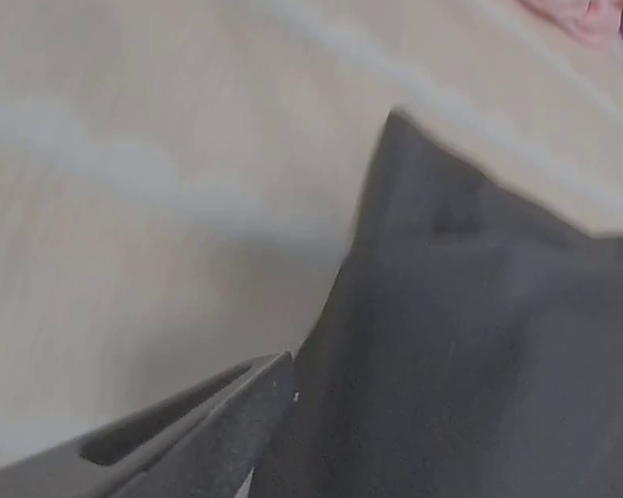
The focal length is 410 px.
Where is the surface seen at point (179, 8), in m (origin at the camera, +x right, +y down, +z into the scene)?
(-0.050, -0.077, 0.131)

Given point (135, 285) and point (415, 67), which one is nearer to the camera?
point (135, 285)

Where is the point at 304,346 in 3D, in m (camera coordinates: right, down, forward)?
(-0.003, 0.032, 0.143)

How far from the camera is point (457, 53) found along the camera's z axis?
0.589 feet

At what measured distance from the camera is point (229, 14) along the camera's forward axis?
13.8cm

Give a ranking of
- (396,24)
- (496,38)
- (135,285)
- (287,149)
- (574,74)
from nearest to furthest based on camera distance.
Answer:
1. (135,285)
2. (287,149)
3. (396,24)
4. (496,38)
5. (574,74)

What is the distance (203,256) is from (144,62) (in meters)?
0.06

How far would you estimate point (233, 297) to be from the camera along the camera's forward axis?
0.437ft

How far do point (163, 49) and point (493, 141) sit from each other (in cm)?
14.7

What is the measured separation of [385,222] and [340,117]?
0.141 feet

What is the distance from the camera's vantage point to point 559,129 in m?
0.21

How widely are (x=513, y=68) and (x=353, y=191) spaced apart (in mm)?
129

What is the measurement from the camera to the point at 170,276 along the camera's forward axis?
128 millimetres

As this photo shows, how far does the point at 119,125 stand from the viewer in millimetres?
125

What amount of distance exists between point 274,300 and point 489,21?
7.20 inches

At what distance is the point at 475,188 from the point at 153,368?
0.13m

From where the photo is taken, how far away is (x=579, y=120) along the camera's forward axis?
216 millimetres

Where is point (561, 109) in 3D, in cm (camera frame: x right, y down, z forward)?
(14.8, -8.2, 21.0)

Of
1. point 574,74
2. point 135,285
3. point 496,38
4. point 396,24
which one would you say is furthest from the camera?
point 574,74

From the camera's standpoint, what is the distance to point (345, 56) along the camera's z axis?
0.508 ft

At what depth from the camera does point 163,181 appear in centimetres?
12.9

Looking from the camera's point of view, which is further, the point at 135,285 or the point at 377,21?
the point at 377,21
